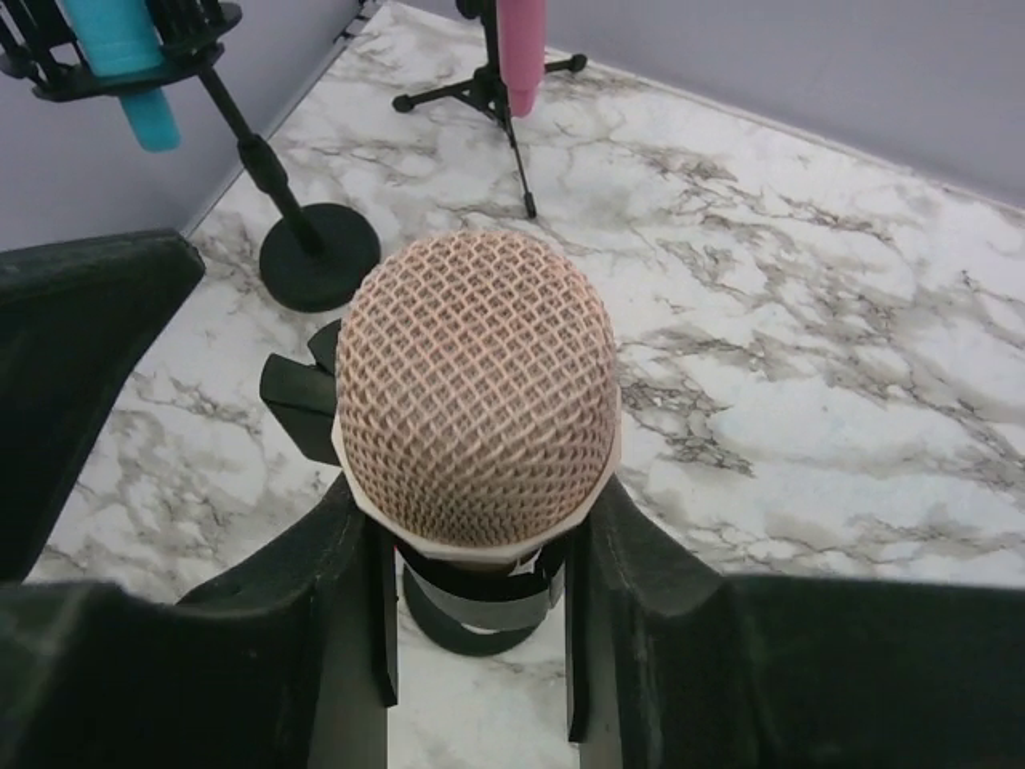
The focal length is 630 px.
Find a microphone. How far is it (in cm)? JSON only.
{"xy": [529, 39], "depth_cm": 42.3}
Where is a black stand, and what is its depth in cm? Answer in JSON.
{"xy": [322, 249], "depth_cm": 55.8}
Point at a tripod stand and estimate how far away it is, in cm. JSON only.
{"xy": [482, 92], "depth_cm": 55.7}
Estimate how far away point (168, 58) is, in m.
0.282
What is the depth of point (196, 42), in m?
0.271
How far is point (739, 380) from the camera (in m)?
0.506
